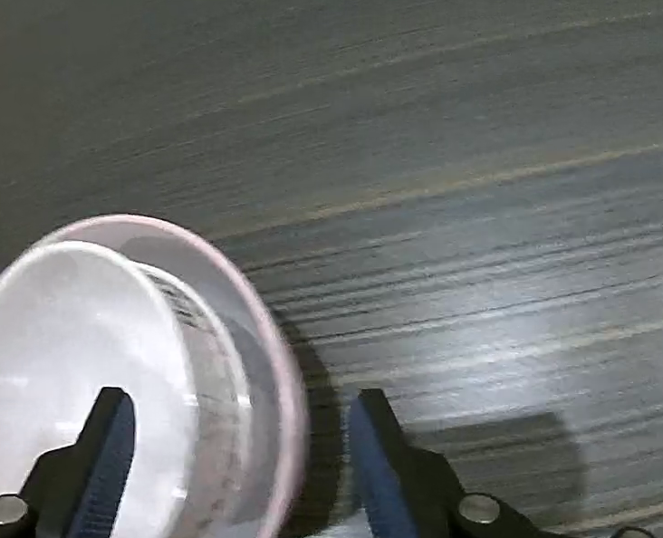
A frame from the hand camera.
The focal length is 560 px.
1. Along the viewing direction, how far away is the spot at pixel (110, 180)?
11.8 inches
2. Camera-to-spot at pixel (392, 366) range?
9.1 inches
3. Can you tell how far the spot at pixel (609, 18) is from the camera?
9.5 inches
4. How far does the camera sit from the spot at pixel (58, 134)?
12.7 inches
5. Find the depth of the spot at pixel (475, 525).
3.0 inches
